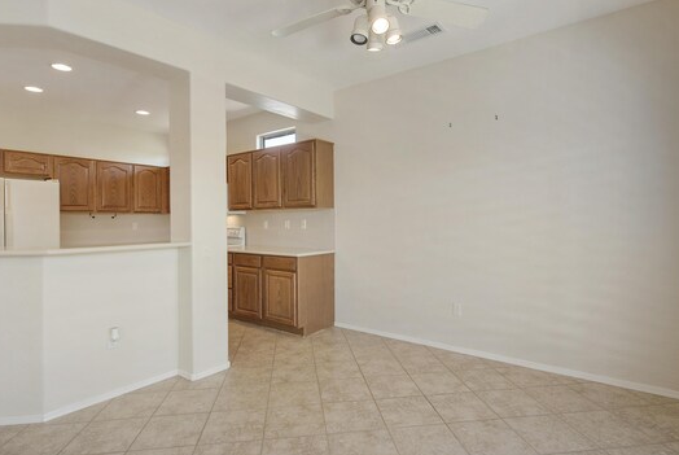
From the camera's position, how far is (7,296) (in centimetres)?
219

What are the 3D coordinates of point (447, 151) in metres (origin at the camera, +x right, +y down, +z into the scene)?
(1.02, -0.72, 3.42)

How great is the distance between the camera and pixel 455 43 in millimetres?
3087

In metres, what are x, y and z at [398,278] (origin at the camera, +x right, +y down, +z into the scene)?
(0.62, 0.53, 3.76)

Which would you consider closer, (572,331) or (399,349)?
(572,331)

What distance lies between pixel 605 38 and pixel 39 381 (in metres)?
4.50

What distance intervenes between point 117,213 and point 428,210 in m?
4.47

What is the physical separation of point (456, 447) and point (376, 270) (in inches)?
84.4

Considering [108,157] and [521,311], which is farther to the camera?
[108,157]

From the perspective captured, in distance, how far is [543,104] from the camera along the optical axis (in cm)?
292

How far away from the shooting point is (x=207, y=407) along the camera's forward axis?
2354 mm

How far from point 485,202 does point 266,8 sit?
2.33m

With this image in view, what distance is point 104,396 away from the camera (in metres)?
2.48

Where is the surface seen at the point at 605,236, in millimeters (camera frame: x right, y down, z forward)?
(1984, 69, 2685)

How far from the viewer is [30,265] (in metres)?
2.22

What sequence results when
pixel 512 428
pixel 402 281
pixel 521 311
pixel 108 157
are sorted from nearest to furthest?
1. pixel 512 428
2. pixel 521 311
3. pixel 402 281
4. pixel 108 157

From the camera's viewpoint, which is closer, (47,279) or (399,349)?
(47,279)

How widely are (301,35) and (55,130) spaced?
3.97m

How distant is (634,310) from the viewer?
2.60 metres

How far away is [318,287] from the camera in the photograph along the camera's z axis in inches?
159

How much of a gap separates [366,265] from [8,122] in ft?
15.4

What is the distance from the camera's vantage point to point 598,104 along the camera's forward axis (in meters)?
2.70

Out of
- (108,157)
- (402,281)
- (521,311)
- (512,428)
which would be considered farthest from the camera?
(108,157)
